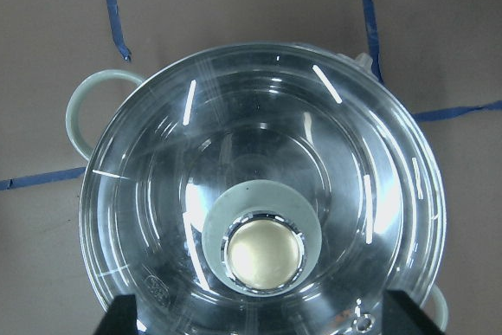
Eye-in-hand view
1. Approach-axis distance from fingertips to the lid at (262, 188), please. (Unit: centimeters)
~7.6cm
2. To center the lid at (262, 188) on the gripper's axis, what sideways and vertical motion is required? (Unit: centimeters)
0.8cm to the right; 3.3cm up
